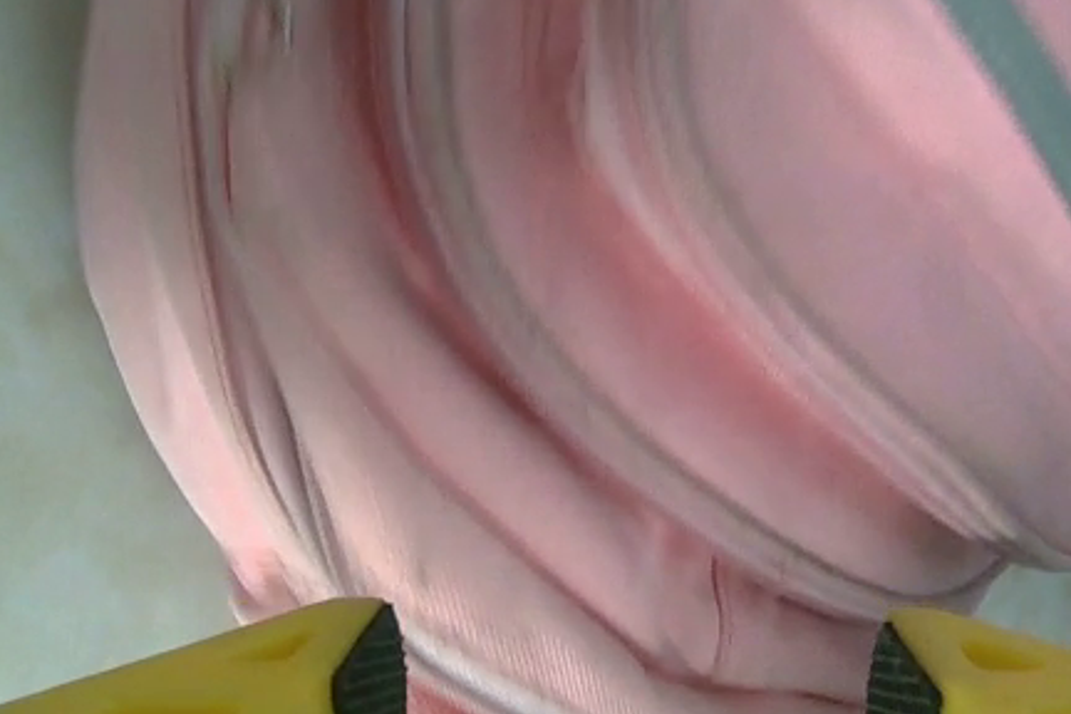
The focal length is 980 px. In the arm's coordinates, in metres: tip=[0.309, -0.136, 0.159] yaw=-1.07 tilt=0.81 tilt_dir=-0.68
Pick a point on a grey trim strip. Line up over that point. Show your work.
Grey trim strip: pixel (968, 18)
Going straight down, the gripper lands at: (298, 465)
Gap right in the image ≈ 0.094 m
Gap up in the image ≈ 0.067 m
Image right, in the arm's axes = (cos(yaw), sin(yaw)) = (cos(-1.07), sin(-1.07)) = (0.480, -0.877)
Image up, in the arm's axes = (-sin(yaw), cos(yaw)) = (0.877, 0.480)
Move = gap right · image right + gap up · image up = 0.094 · (0.480, -0.877) + 0.067 · (0.877, 0.480) = (0.104, -0.050) m
Goal = tip + move = (0.309, -0.136) + (0.104, -0.050) = (0.413, -0.186) m
Length of the move = √(0.104² + (-0.050)²) = 0.115 m
Lined up before the move (within 0.02 m)? 0.115 ≥ 0.02, so no
